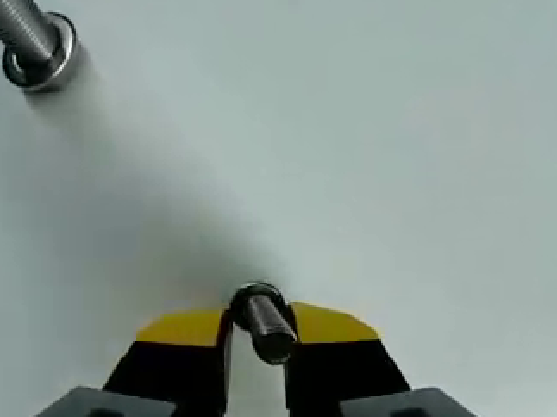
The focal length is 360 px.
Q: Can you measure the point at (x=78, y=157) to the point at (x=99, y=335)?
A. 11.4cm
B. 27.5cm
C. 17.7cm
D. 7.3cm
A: D. 7.3cm
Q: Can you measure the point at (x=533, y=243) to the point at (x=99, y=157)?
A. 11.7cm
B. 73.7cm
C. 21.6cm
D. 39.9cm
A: C. 21.6cm
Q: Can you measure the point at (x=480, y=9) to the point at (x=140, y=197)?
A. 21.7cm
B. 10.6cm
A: A. 21.7cm
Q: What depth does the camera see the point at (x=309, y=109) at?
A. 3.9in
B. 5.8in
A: B. 5.8in
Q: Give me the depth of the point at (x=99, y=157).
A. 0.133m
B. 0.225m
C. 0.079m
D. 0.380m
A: A. 0.133m
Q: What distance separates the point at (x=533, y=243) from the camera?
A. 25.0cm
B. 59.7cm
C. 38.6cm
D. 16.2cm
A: D. 16.2cm
